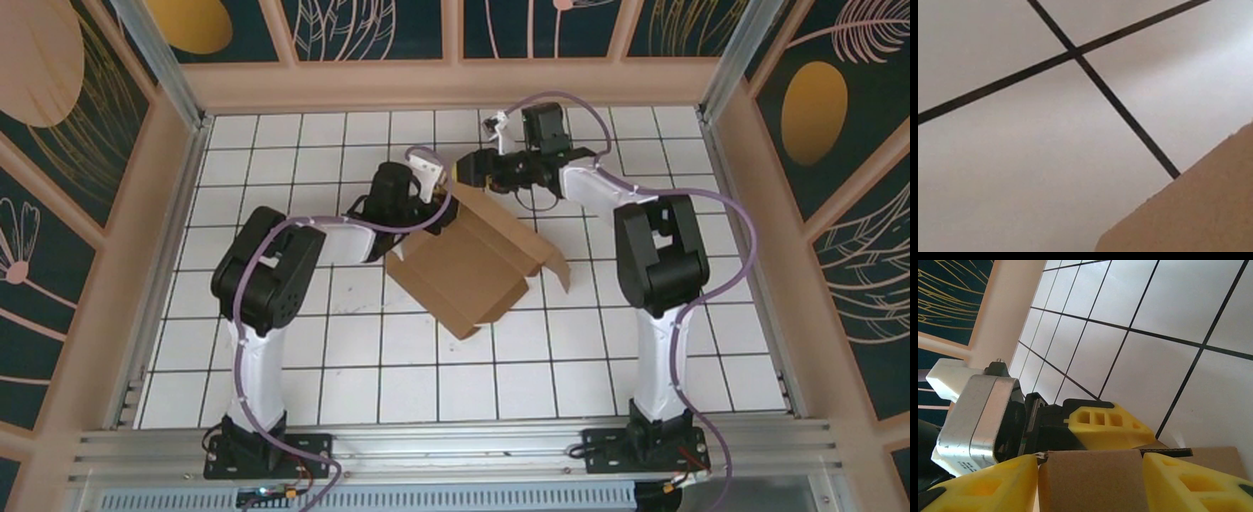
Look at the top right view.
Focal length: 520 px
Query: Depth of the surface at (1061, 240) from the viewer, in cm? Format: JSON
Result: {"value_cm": 16}
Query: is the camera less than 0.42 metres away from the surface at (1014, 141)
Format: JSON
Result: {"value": true}
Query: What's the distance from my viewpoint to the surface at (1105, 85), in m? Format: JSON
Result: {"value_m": 0.19}
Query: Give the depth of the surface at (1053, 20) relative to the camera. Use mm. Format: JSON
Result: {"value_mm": 203}
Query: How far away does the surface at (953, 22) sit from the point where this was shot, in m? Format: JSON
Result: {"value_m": 0.19}
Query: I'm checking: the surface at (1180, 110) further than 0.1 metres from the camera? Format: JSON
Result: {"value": true}
